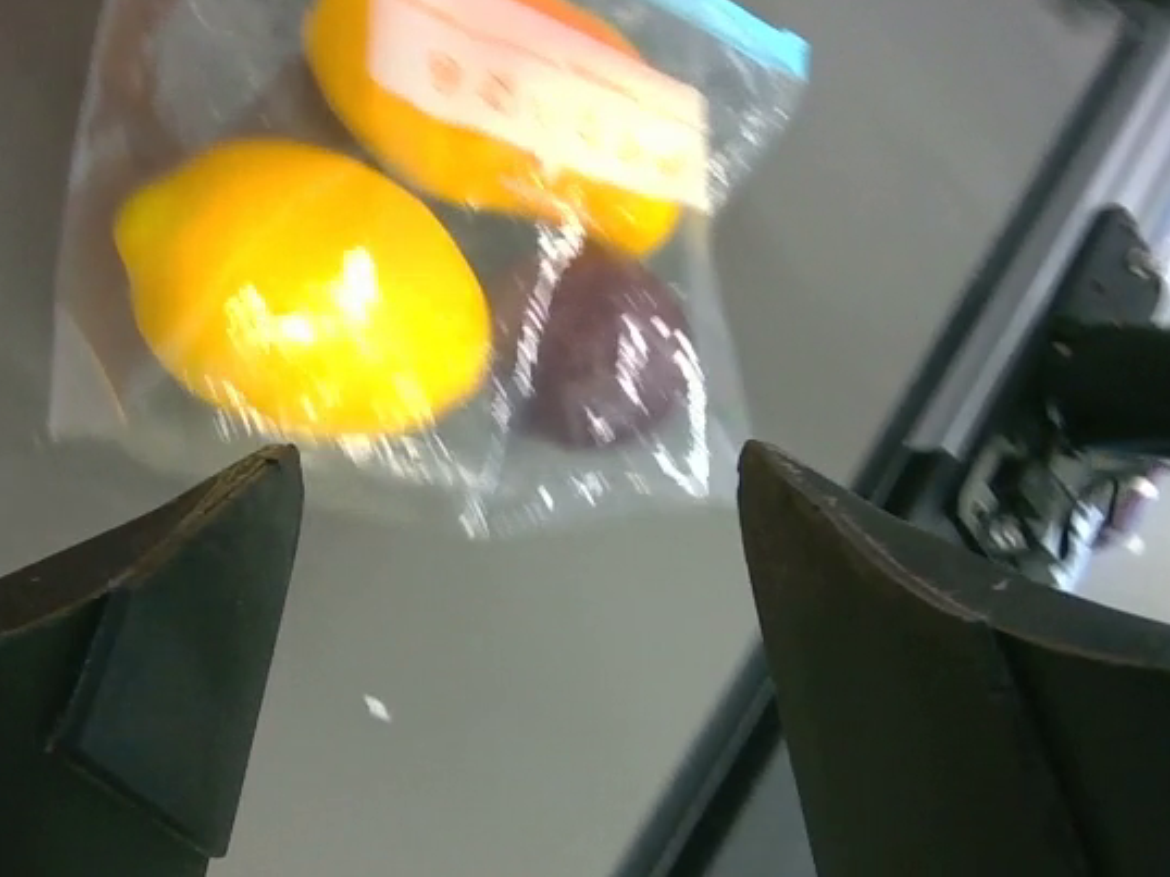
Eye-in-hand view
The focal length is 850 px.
Prompt: I need to know whether the yellow lemon is too wide for fingers that open to 3 centimetres. Is it?
Response: yes

Prompt: Locate the orange mango first; is the yellow lemon on its left or right side in the image?
Response: left

Prompt: Which way in the image, up or down, should the robot move the orange mango to put it at the yellow lemon?
Response: down

